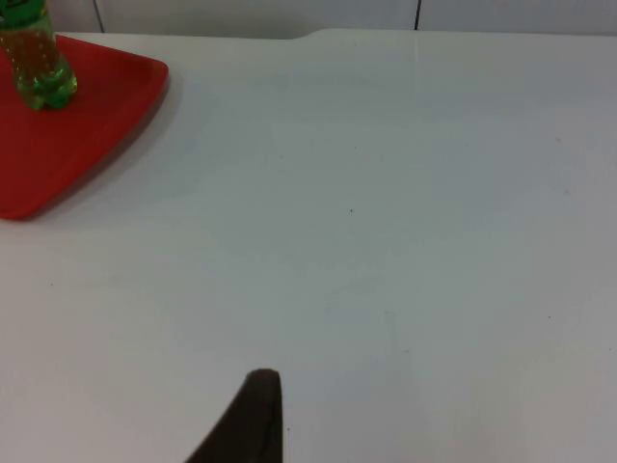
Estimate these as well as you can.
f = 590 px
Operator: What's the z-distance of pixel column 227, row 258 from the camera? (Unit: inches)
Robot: Around 19.5 inches.
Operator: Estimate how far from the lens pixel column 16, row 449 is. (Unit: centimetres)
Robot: 39.3 centimetres or so.
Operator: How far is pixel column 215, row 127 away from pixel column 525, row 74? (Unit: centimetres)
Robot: Roughly 34.9 centimetres.
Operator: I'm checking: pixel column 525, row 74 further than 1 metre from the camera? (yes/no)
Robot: no
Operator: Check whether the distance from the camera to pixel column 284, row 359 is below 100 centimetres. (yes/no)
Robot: yes
